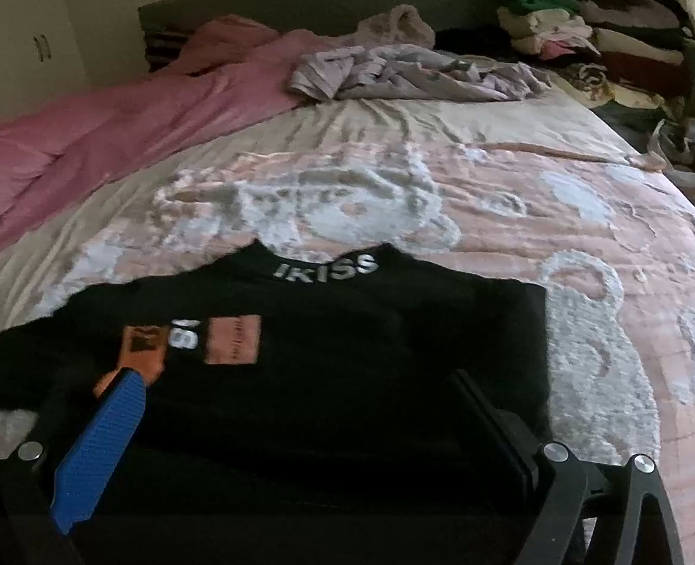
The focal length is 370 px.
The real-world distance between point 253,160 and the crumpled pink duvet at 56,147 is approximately 22.5 inches.
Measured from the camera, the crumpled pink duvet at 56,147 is 25.4 inches away.
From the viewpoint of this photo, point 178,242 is 16.8 inches away.
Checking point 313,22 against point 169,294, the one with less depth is point 169,294.
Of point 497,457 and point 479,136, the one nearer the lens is point 497,457.
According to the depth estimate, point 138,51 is 72.0 inches from the camera.
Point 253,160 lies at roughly 22.6 inches from the camera.
